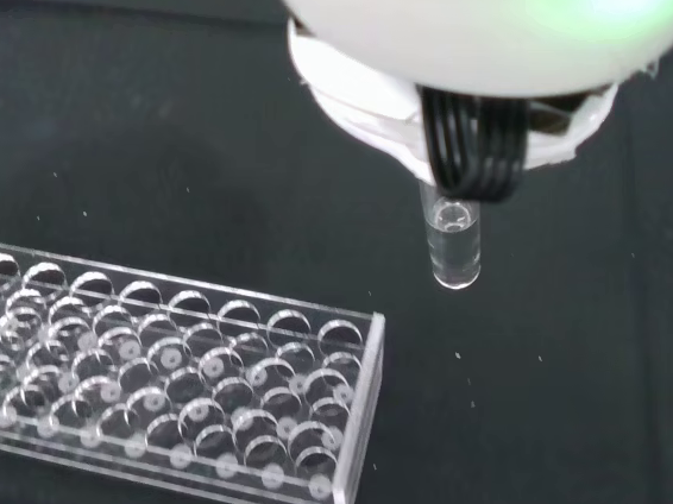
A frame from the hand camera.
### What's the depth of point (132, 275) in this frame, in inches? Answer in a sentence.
Point (132, 275) sits 16.5 inches from the camera.

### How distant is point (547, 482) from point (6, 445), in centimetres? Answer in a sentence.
Going straight from point (6, 445) to point (547, 482) covers 27.0 centimetres.

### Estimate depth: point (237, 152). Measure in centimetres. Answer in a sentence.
Point (237, 152) appears at a camera distance of 47.4 centimetres.

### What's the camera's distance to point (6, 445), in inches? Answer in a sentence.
Seen from the camera, point (6, 445) lies at a depth of 14.6 inches.

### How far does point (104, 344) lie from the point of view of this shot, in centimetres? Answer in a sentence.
From where the picture was taken, point (104, 344) is about 39.8 centimetres away.

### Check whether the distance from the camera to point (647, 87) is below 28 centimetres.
Nope

